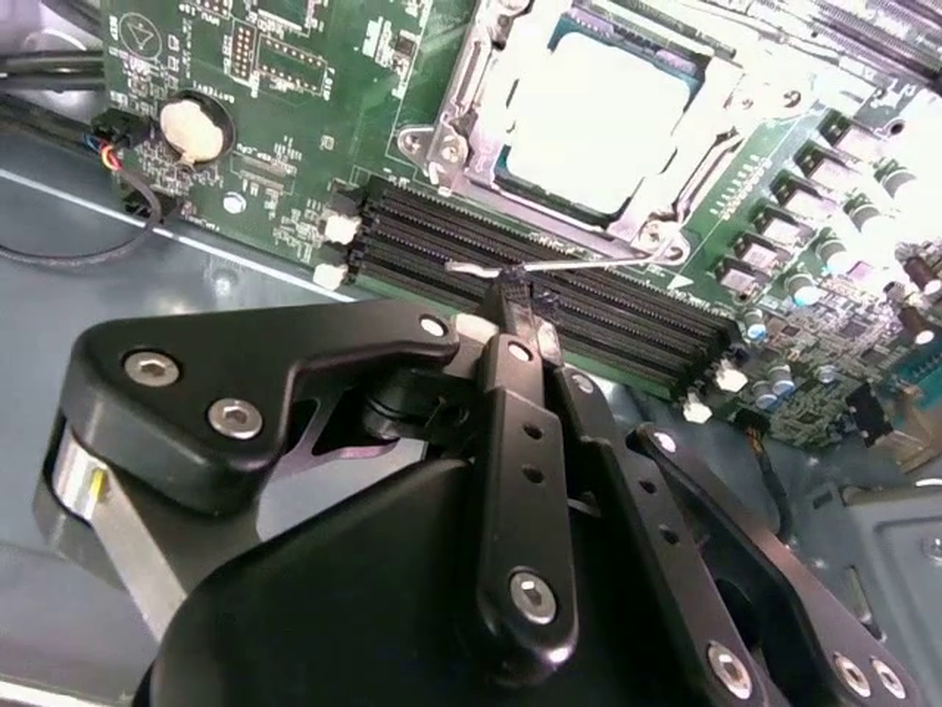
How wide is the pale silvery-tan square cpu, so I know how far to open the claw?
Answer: about 41 mm
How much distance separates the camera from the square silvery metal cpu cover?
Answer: about 163 mm
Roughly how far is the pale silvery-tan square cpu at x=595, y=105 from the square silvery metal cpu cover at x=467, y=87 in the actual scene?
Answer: about 36 mm
